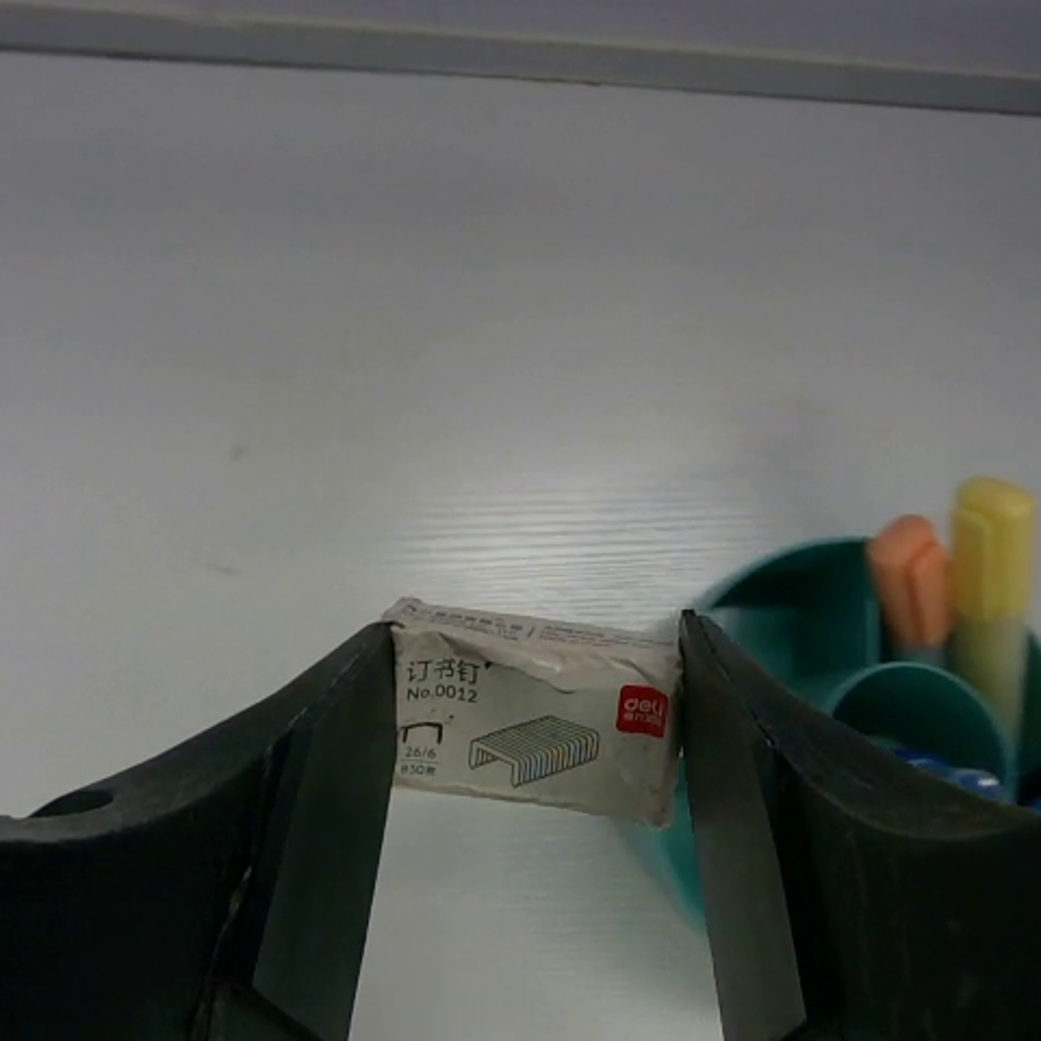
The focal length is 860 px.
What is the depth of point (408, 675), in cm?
14.5
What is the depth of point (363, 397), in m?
0.37
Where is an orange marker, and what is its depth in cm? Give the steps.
Position in the image: (909, 564)
Endpoints: (881, 600), (948, 581)
Size in the image = √((948 − 881)² + (600 − 581)²) = 70 px
True size ≈ 2.1 cm
Depth = focal length × true size ÷ size in the image = 860 × 2.1 ÷ 70 = 25.8 cm
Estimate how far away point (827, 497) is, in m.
0.39
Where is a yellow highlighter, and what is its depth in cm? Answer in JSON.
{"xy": [992, 519], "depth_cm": 25.7}
